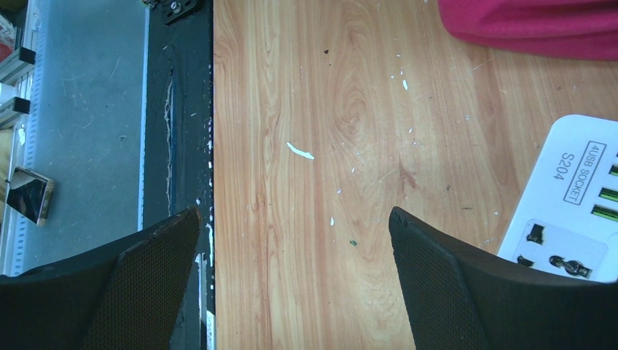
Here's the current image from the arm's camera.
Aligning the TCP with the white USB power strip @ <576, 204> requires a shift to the right.
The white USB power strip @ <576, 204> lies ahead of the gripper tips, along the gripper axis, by 1.2 cm.
